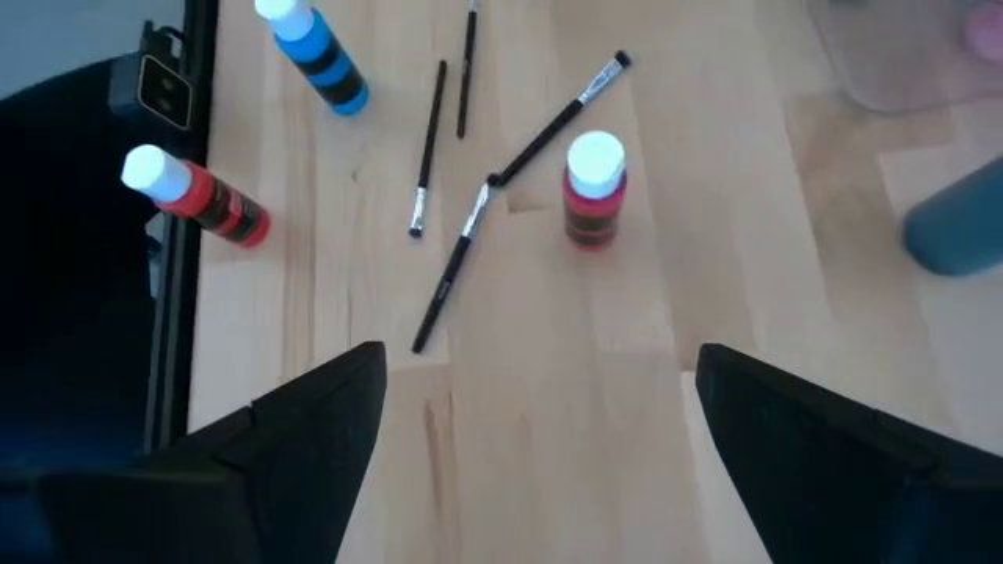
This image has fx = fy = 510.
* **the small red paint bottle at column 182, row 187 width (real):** 31 mm
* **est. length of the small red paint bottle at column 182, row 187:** 98 mm
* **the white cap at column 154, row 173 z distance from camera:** 281 mm
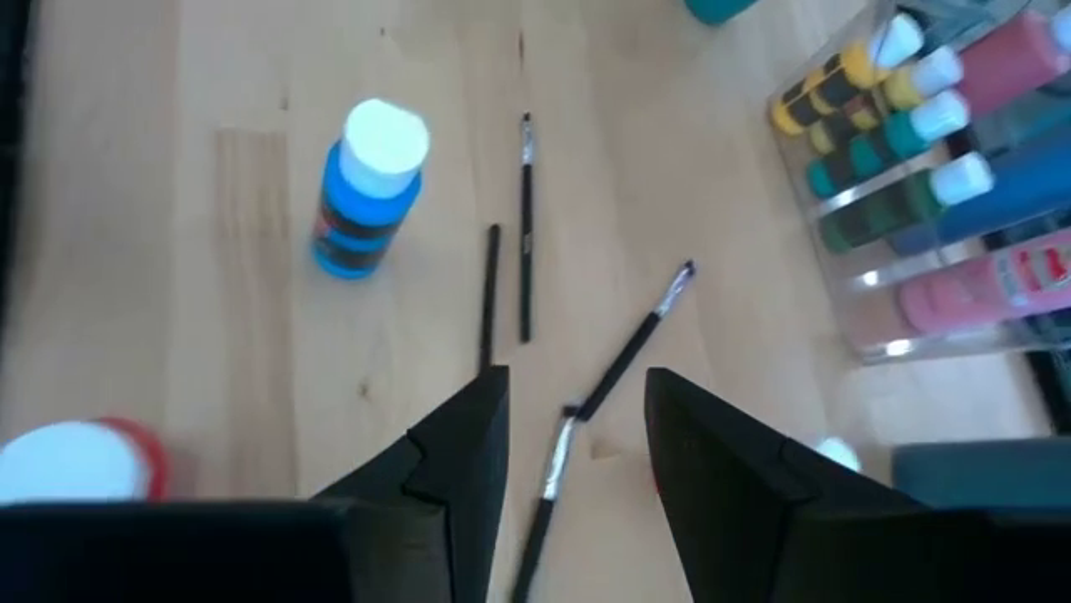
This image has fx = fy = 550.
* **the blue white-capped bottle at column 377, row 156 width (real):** 31 mm
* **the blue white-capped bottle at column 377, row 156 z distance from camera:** 173 mm
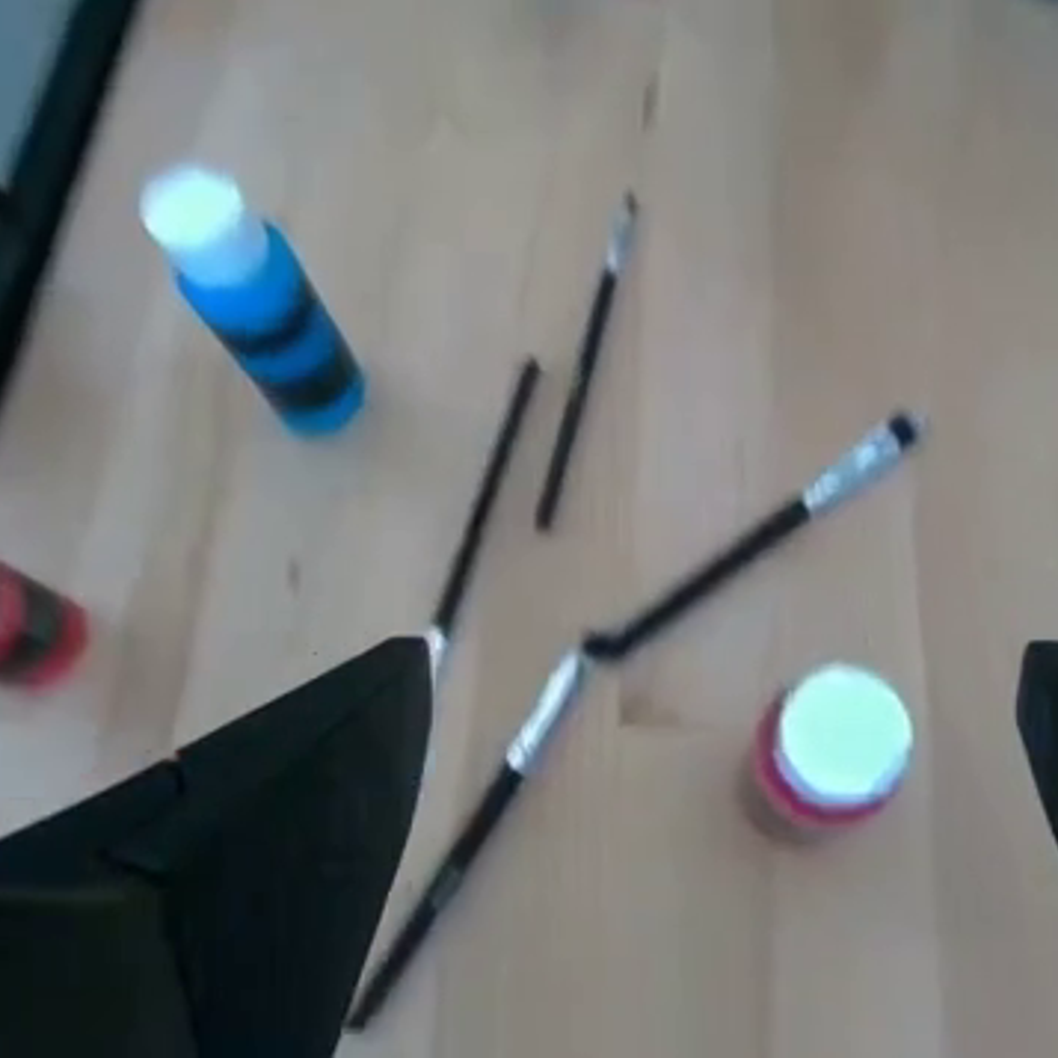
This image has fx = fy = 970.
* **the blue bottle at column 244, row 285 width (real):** 32 mm
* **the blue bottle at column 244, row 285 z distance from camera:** 269 mm
